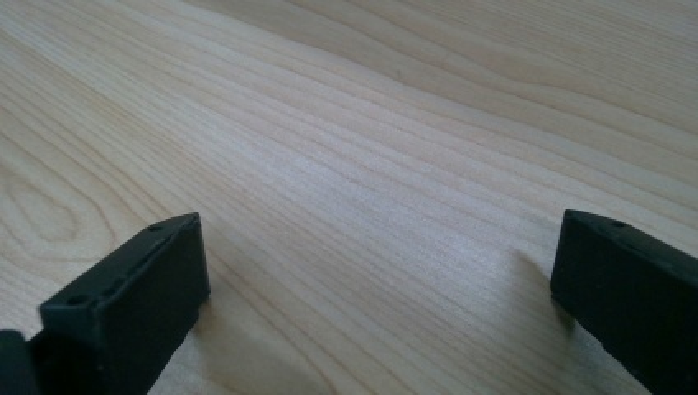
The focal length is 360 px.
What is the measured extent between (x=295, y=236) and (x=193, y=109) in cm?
6.2

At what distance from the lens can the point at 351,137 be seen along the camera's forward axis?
0.398 feet

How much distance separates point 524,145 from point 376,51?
2.56 inches

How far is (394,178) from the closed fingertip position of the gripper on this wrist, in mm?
14

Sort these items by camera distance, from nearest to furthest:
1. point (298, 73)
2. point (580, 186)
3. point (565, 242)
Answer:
point (565, 242) < point (580, 186) < point (298, 73)

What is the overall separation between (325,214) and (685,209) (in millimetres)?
111

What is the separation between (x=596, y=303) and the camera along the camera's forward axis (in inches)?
2.83

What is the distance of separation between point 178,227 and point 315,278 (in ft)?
0.133

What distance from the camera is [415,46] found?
0.140 m

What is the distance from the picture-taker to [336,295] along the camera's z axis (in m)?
0.099

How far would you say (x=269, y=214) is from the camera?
0.358ft

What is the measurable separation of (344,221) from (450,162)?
0.040m

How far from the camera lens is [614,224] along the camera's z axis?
7.3 cm

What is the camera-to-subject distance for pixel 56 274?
0.102 m

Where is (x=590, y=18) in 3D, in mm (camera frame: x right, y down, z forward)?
(100, -74, 147)

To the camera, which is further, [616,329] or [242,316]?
[242,316]

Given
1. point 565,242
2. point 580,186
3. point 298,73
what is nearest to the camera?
point 565,242

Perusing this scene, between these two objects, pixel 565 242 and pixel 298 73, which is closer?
pixel 565 242

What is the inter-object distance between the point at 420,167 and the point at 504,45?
0.222 feet

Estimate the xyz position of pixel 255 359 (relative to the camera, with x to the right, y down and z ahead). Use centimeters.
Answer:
(-2.4, 4.2, 9.2)

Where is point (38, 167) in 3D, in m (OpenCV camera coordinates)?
(-0.102, -0.010, 0.117)

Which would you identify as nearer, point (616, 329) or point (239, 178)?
point (616, 329)

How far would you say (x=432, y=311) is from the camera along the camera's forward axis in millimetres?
97

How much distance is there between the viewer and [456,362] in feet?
0.299

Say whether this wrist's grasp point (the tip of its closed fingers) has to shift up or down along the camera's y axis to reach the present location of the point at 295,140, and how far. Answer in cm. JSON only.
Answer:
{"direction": "up", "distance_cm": 2.6}

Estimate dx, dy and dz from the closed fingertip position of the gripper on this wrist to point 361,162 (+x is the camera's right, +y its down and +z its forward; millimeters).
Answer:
(-5, -18, 5)

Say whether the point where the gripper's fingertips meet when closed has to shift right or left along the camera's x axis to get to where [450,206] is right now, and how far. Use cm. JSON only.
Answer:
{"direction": "right", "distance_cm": 2.3}
